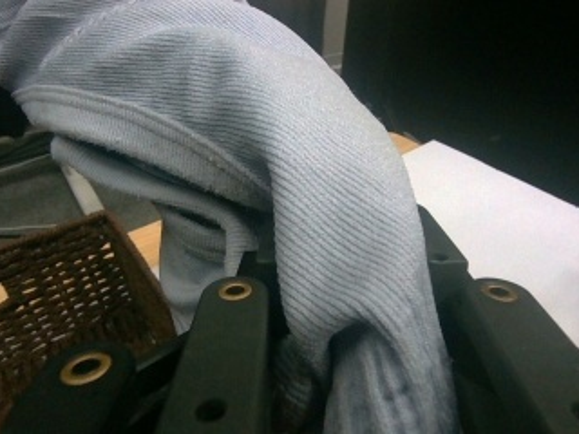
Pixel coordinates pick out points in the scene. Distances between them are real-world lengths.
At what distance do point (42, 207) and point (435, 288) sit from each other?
5.728ft

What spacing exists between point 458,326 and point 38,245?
0.321 meters

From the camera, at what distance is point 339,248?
0.068 m

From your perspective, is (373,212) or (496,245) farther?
(496,245)

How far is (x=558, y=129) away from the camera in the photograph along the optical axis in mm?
903

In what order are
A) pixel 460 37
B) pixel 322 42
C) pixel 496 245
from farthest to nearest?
pixel 322 42, pixel 460 37, pixel 496 245

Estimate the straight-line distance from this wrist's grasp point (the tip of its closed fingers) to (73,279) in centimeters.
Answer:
30.0

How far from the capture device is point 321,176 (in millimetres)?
71

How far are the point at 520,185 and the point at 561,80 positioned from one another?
47.0cm

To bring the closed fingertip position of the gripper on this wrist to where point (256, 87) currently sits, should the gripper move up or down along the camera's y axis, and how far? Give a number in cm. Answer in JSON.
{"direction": "up", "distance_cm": 3.3}

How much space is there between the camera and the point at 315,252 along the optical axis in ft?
0.224

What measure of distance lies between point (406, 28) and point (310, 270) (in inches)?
54.98

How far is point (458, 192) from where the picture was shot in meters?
0.570

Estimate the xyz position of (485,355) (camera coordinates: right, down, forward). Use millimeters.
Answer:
(31, 22, 60)

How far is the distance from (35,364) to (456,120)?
118.4cm

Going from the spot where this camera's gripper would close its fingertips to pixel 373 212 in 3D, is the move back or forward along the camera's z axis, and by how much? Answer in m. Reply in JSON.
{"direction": "back", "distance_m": 0.042}

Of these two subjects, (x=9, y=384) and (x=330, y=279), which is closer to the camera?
(x=330, y=279)

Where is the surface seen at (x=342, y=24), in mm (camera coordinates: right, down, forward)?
(368, -1319, 2670)

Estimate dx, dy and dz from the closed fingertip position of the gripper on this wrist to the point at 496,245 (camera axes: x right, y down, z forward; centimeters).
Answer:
(24.7, 2.8, 37.0)

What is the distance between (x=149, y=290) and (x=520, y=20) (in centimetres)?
105.5

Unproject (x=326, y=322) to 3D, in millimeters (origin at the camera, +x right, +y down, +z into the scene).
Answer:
(7, 18, 68)

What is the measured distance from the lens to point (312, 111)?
0.078 m

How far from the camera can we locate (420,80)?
4.195ft

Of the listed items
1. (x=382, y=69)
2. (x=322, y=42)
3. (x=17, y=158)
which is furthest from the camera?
(x=322, y=42)

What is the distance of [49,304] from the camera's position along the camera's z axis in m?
0.334

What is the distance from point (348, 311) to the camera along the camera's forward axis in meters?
0.066
